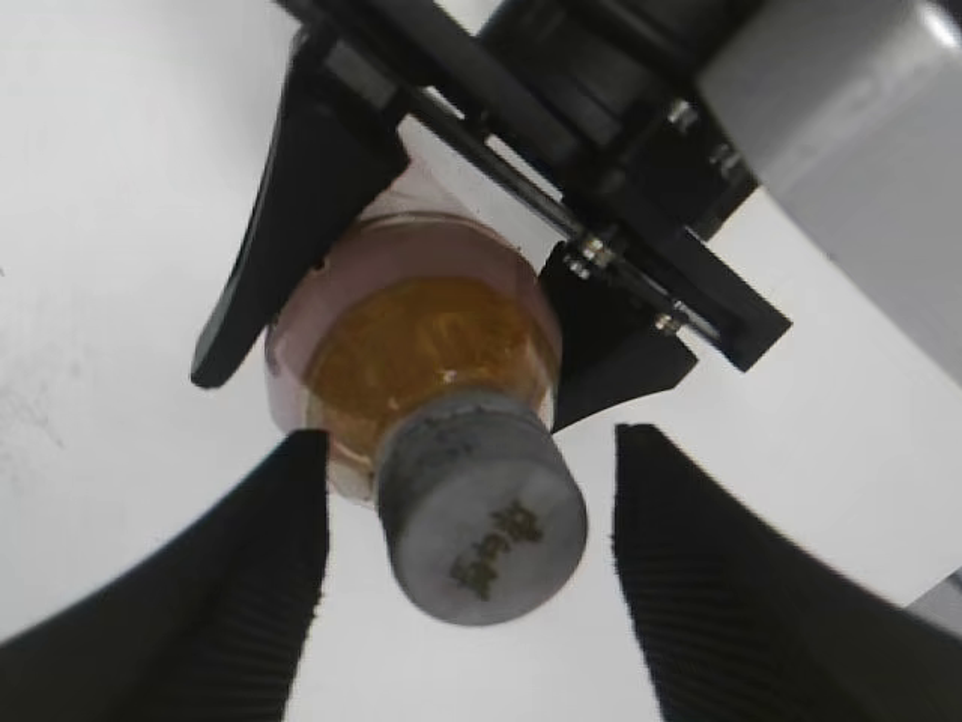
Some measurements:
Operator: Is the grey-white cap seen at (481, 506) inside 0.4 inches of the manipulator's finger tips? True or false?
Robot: false
